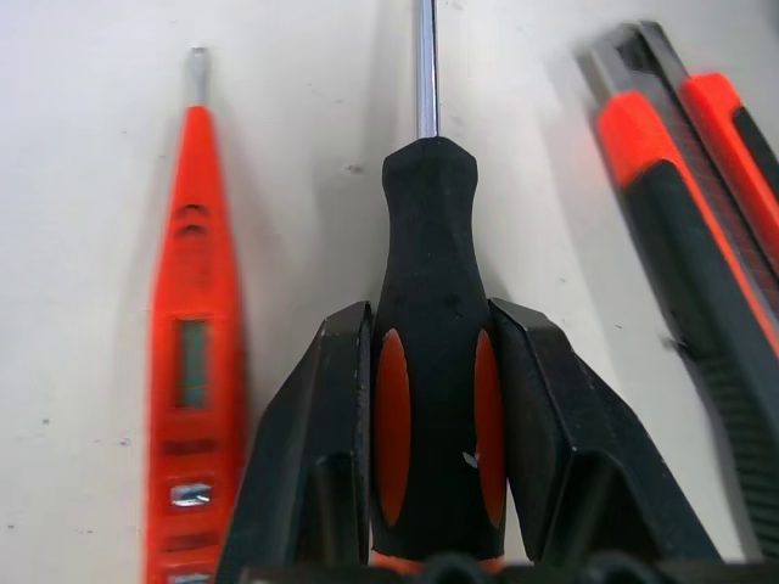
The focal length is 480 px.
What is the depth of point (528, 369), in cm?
7.0
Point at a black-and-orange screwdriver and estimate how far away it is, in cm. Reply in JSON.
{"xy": [440, 465], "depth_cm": 7.2}
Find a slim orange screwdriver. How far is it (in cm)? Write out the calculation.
Location: (196, 388)
Opposite edges: (152, 315), (239, 318)
Size in the image = √((239 - 152)² + (318 - 315)²) = 87 px
Real size ≈ 1.6 cm
Depth = focal length × real size / size in the image = 480 × 1.6 / 87 = 8.8 cm
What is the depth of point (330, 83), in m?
0.116
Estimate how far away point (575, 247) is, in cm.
10.7
